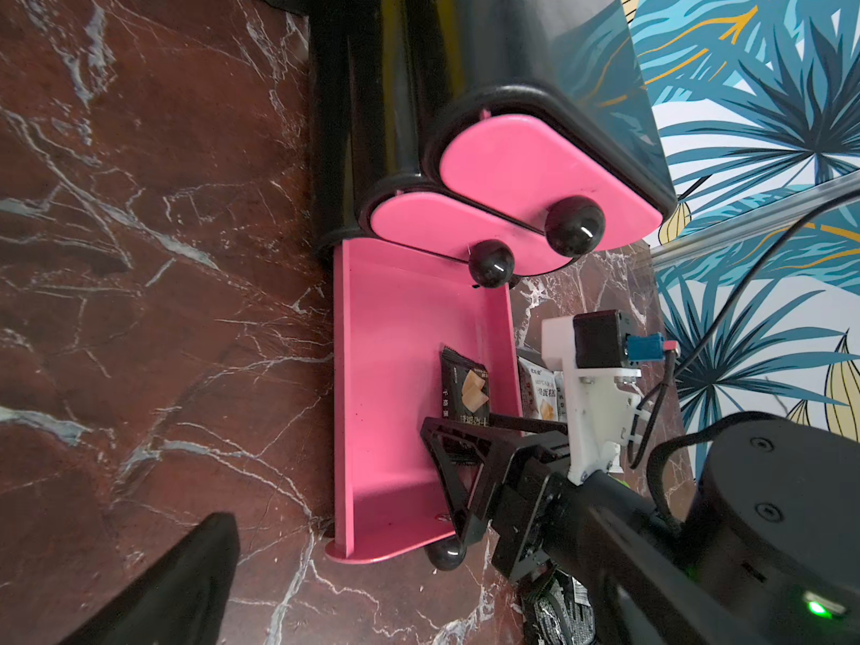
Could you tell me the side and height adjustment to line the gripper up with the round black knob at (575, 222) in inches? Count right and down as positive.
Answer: [3.5, -1.8]
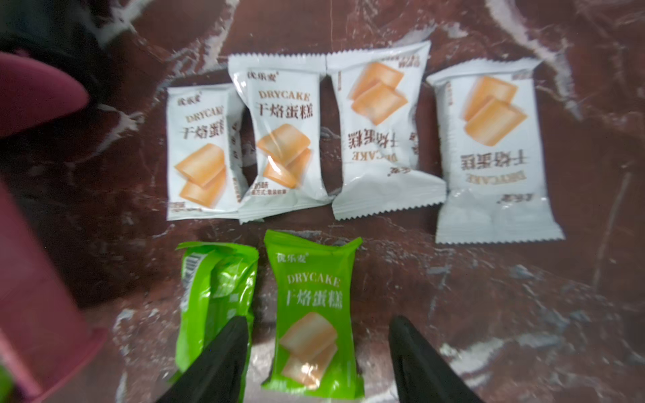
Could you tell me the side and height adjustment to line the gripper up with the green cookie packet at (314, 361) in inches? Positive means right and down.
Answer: [-0.1, 1.1]
